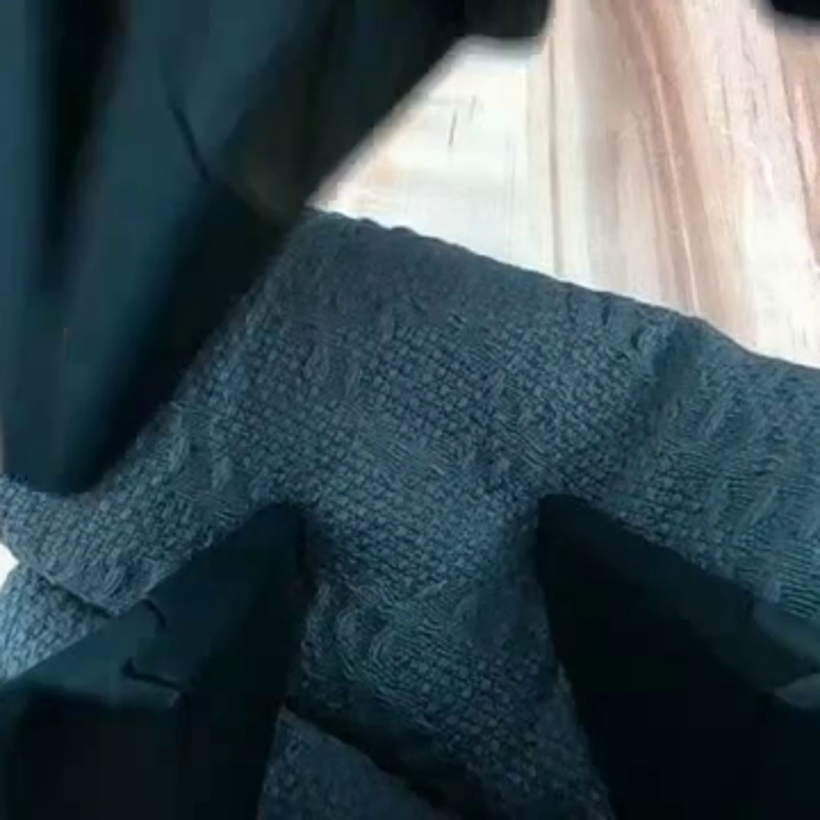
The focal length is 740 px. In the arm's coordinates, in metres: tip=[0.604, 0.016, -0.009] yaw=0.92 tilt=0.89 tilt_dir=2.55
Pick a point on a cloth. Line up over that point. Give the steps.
Cloth: at (540, 433)
Spot straight below the gripper: (429, 546)
Offset right in the picture ≈ 0.016 m
Offset up in the picture ≈ 0.010 m
Picture right, in the arm's axes = (cos(yaw), sin(yaw)) = (cos(0.92), sin(0.92)) = (0.606, 0.796)
Picture up, in the arm's axes = (-sin(yaw), cos(yaw)) = (-0.796, 0.606)
Move = offset right * picture right + offset up * picture up = 0.016 * (0.606, 0.796) + 0.010 * (-0.796, 0.606) = (0.002, 0.019) m
New position = tip + move = (0.604, 0.016) + (0.002, 0.019) = (0.606, 0.035) m
Distance to move = sqrt(0.002^2 + 0.019^2) = 0.019 m
Lined up already (within 0.02 m)? 0.019 < 0.02, so yes
